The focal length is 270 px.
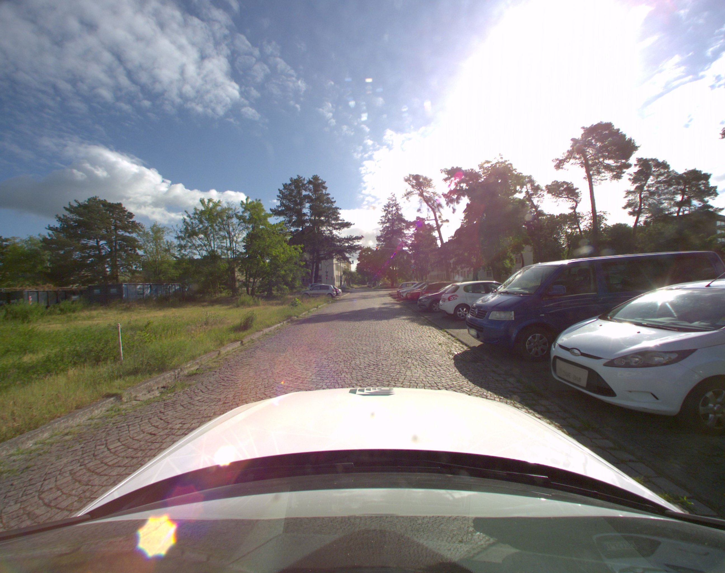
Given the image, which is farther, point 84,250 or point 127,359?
point 84,250

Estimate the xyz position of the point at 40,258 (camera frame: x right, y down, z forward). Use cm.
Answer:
(-6064, -482, 5028)

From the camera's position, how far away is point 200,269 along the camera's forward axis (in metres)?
24.8

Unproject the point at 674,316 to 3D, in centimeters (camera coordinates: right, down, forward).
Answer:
(376, 38, 332)

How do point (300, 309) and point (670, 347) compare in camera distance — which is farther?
point (300, 309)

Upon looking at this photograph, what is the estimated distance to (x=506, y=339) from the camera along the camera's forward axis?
5.22 meters

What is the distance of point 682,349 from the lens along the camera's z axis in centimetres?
280

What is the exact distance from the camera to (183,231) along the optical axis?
78.9 feet

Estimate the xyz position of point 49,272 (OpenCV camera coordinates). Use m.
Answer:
(-61.10, -2.45, 52.04)

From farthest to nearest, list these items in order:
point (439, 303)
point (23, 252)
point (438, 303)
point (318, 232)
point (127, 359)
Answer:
point (23, 252) > point (318, 232) > point (438, 303) > point (439, 303) > point (127, 359)

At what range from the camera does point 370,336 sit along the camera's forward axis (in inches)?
300

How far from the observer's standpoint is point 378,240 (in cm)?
7052

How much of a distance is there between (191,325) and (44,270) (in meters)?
67.9

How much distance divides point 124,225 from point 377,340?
2652 inches

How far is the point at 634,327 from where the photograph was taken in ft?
11.0

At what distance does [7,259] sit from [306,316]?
255 feet

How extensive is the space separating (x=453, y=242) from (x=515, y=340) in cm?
2507

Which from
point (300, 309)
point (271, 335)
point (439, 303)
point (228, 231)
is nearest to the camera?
point (271, 335)

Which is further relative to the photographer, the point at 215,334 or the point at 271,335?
the point at 271,335

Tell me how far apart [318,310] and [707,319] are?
14.9 m

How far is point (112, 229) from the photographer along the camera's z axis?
2120 inches

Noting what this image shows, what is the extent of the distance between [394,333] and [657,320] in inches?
217

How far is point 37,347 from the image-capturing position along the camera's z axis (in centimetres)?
651
